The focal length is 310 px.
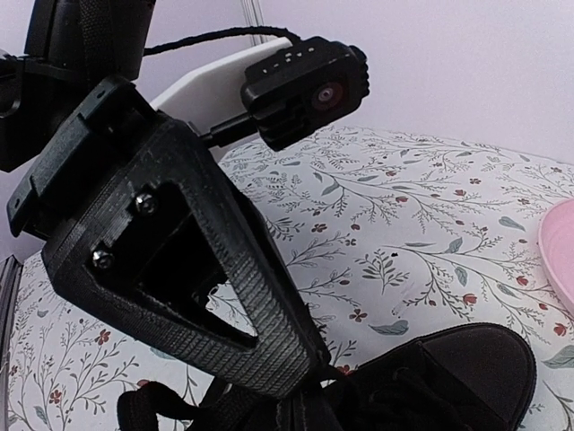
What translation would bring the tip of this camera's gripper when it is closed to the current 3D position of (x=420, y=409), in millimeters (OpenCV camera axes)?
(54, 30, 9)

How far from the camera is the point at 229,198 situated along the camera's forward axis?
80 mm

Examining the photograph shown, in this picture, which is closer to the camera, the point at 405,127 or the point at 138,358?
the point at 138,358

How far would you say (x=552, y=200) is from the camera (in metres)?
0.263

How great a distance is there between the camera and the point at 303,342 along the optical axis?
0.228ft

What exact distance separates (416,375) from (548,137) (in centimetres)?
43.9

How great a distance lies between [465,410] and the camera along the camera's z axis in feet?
0.317

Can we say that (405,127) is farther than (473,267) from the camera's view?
Yes

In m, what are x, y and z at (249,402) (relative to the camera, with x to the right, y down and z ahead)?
(-0.010, 0.049, 0.069)

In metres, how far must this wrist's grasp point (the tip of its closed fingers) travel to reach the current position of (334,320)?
0.130

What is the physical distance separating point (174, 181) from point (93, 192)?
0.029 m

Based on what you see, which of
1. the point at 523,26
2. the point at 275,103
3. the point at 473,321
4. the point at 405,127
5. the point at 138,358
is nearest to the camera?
the point at 275,103

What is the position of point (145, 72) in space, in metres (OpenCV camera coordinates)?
(-0.306, -0.304, 0.562)

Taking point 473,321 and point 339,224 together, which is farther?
point 339,224

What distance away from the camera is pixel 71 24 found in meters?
0.096

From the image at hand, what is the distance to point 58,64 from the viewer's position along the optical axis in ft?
0.336

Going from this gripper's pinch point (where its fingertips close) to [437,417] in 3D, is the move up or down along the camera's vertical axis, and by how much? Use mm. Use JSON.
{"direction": "down", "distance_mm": 31}

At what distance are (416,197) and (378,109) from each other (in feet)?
0.976

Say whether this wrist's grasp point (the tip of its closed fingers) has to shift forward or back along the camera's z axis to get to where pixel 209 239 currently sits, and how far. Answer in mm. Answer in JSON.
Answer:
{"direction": "back", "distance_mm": 18}

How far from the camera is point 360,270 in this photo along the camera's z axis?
256 mm

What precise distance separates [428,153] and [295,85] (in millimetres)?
393

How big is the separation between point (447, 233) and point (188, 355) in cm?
26.8

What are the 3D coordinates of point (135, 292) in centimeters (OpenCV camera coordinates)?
(-4.6, 2.4, 8.2)

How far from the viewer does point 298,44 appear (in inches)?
4.44

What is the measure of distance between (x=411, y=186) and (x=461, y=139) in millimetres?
197

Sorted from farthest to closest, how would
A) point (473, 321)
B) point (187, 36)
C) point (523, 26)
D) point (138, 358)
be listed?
point (187, 36)
point (523, 26)
point (138, 358)
point (473, 321)

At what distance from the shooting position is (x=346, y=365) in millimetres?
180
